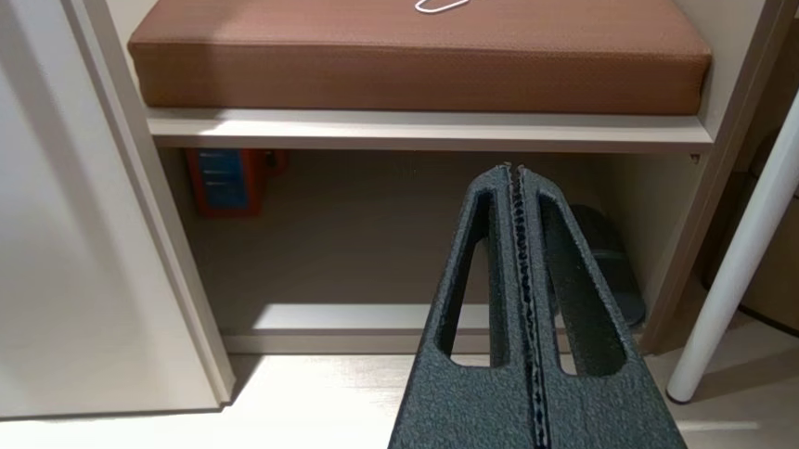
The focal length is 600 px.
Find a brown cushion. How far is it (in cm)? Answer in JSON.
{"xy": [414, 32], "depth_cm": 69.7}
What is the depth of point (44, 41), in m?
0.517
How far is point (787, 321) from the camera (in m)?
1.005
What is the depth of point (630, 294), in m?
0.948
